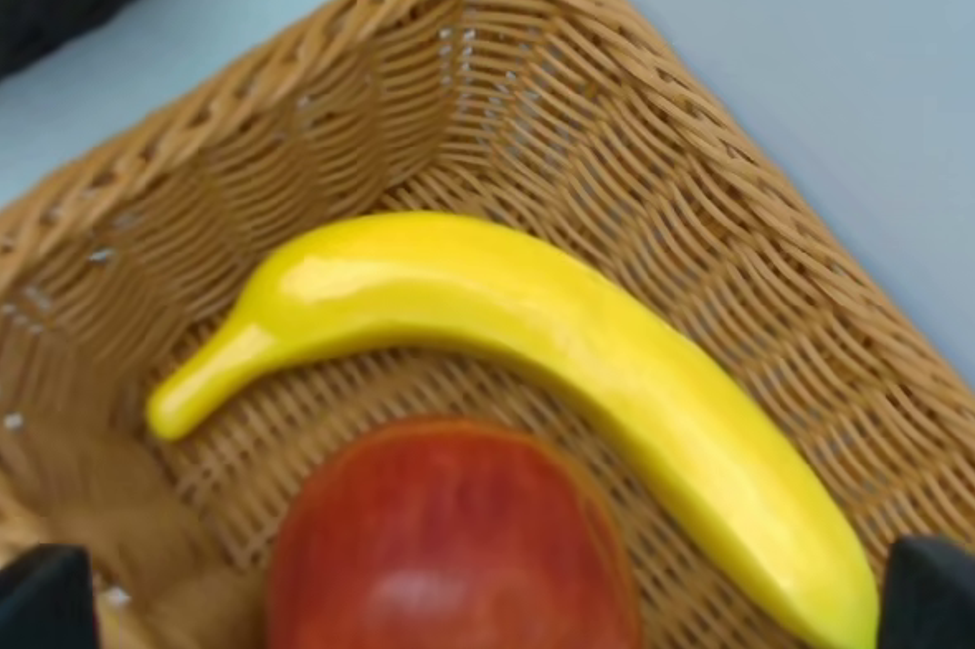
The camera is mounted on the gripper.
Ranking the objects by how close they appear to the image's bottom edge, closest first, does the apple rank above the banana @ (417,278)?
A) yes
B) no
A)
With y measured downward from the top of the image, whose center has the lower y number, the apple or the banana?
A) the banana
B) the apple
A)
